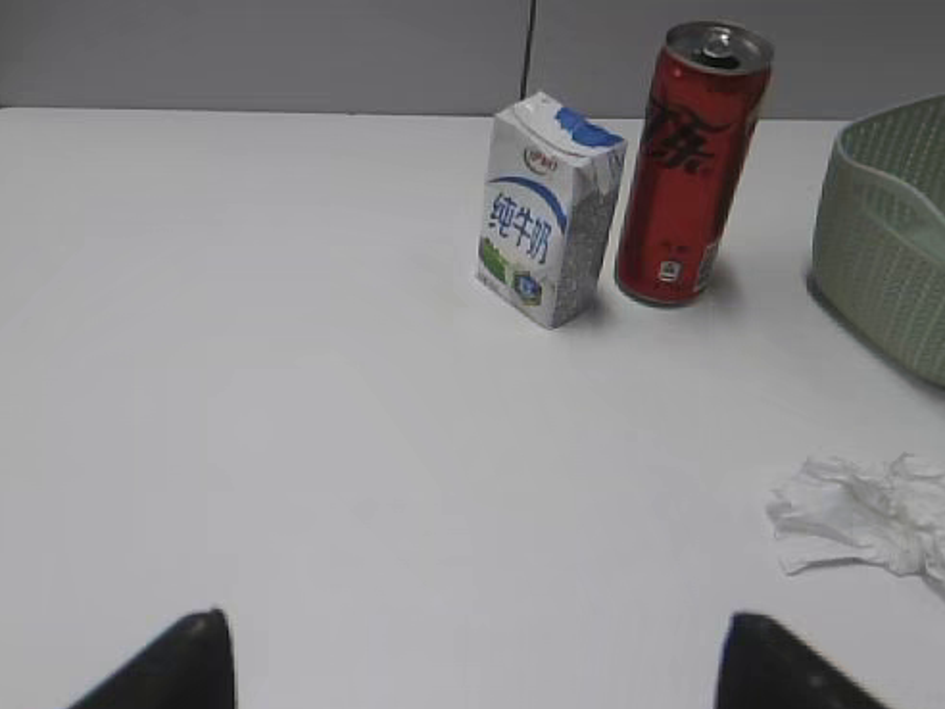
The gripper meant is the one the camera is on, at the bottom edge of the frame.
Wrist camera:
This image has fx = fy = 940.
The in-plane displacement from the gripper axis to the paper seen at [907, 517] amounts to 20 cm right and 12 cm down.
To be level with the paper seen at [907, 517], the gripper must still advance 28 cm.
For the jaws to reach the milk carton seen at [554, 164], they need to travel 4 cm right, 3 cm up and 36 cm forward.
